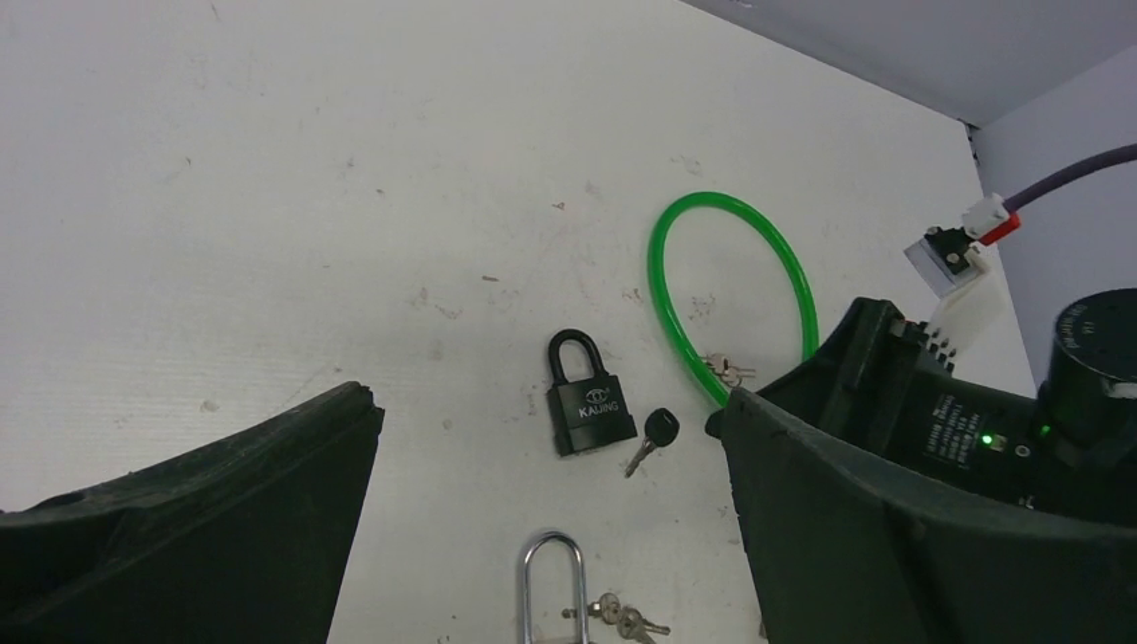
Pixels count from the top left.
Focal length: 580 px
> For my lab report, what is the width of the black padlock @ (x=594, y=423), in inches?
about 2.1 in
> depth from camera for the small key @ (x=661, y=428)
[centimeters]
about 45.0 cm
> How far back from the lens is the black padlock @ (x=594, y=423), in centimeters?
about 39.9 cm
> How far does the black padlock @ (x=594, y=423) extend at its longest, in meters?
about 0.089 m
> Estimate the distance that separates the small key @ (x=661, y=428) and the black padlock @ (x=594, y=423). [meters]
about 0.075 m
